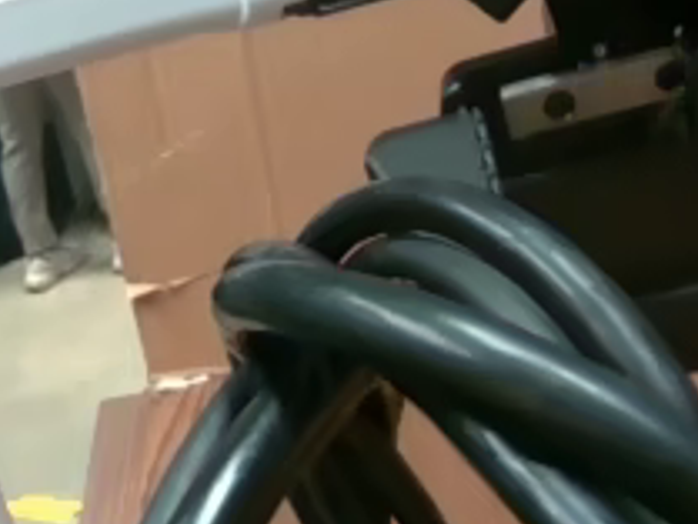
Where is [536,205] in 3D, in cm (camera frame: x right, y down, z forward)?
(3.5, -1.1, 22.8)

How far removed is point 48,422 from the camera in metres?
2.68

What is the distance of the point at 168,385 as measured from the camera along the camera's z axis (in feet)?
3.47

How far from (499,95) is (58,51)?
0.463ft

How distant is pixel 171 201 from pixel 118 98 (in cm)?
10.8

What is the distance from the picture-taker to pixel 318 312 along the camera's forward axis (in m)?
0.08

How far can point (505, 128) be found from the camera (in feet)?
0.73

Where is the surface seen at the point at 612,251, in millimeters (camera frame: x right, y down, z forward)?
(50, -2, 229)

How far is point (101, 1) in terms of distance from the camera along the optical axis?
29.5 centimetres

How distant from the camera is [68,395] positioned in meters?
2.80

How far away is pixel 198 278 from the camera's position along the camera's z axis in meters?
1.03

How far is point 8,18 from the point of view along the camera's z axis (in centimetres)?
30.0

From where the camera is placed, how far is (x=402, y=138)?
0.668 ft

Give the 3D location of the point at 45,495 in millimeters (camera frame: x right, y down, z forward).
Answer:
(-683, 529, 2360)
